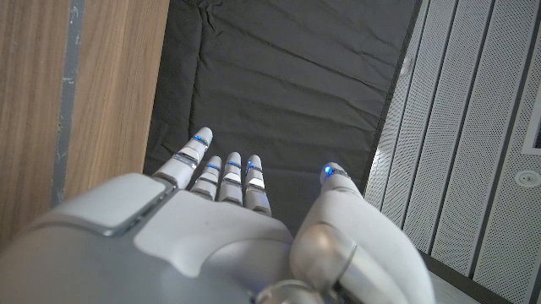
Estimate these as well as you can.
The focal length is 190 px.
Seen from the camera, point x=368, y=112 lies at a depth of 78.2 centimeters.
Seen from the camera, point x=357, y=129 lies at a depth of 78.3 centimeters.
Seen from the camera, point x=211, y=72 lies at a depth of 56.0 centimeters.
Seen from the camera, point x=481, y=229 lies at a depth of 97.7 centimeters.
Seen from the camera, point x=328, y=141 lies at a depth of 74.9 centimeters.
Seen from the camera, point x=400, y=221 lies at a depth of 136.2 centimeters.
